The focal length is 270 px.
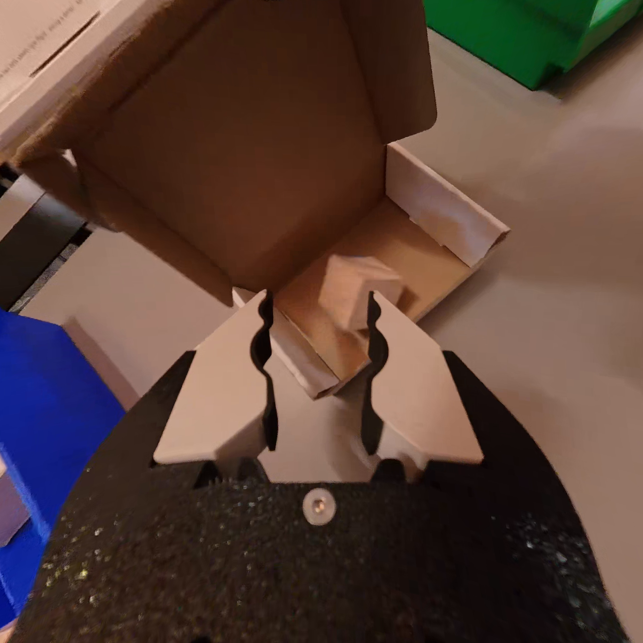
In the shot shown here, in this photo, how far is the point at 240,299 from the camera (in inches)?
7.51

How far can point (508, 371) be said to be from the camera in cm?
19.2

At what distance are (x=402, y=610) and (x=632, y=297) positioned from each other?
0.830 ft

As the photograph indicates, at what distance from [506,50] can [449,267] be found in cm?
18.8

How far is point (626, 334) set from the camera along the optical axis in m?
0.180

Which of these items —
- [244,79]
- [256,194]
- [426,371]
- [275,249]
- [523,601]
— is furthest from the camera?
[275,249]

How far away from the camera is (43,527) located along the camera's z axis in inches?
5.31

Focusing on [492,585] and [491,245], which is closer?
[492,585]

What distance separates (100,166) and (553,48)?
0.996 feet

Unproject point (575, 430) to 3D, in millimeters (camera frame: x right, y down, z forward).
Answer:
(166, 71, 176)

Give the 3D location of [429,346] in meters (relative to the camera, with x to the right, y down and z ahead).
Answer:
(0.038, 0.009, 0.095)

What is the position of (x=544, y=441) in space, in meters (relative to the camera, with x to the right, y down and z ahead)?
(0.148, 0.080, 0.179)

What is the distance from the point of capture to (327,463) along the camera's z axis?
0.680 feet

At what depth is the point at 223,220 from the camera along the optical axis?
0.160 meters

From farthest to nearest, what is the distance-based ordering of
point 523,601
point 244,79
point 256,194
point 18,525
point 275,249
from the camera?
1. point 18,525
2. point 275,249
3. point 256,194
4. point 244,79
5. point 523,601

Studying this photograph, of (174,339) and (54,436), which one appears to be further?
(174,339)

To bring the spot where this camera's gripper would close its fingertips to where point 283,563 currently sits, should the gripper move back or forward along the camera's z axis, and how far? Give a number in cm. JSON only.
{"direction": "back", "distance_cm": 11.0}

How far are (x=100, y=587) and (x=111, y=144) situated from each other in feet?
0.466

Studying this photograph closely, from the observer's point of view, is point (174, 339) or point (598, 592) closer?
point (598, 592)

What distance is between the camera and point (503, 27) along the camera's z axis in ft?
0.698

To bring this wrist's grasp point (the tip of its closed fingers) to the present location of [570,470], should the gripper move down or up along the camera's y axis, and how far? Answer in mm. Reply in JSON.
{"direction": "down", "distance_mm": 110}

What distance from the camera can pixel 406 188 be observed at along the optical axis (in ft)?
0.670

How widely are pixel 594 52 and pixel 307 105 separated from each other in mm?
270

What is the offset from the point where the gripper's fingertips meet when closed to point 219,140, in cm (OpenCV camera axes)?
(-5.0, -7.4, -2.1)

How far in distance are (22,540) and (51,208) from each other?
0.363m

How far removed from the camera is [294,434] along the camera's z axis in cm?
21.7

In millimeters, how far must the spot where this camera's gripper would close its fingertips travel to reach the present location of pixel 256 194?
73
